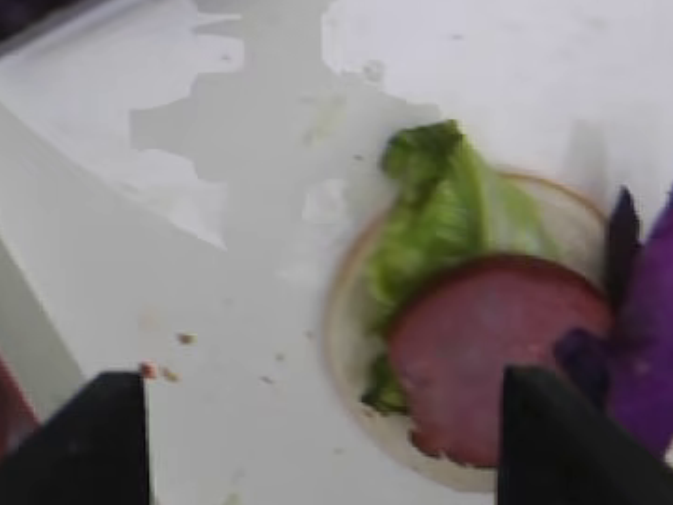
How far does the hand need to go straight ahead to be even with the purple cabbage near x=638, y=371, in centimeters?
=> 9.4 centimeters from the fingertips.
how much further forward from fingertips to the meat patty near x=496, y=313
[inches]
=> 4.1 inches along the approach axis.
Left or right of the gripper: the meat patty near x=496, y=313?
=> My answer: right.
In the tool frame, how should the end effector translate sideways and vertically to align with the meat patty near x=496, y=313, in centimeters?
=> To center the meat patty near x=496, y=313 on the tool axis, the gripper moves 4.5 centimeters right and 3.6 centimeters down.
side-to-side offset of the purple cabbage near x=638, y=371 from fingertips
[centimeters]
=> Roughly 7.9 centimeters right for the purple cabbage near x=638, y=371.
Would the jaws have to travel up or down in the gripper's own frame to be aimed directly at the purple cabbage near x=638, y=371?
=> To aim directly at the purple cabbage near x=638, y=371, the end effector must shift, in its own frame, down.
